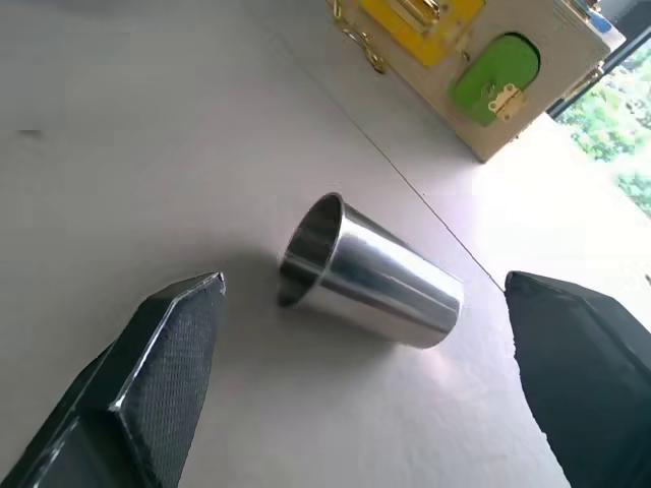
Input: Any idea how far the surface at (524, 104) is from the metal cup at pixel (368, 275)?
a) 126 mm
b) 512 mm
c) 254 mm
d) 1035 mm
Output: c)
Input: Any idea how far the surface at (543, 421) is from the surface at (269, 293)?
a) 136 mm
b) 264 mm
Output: a)
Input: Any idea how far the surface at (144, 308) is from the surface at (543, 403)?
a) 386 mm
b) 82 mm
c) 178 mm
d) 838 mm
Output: b)
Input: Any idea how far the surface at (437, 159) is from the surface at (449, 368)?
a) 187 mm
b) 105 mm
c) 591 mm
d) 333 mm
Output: a)
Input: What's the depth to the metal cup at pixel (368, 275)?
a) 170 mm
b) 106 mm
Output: a)
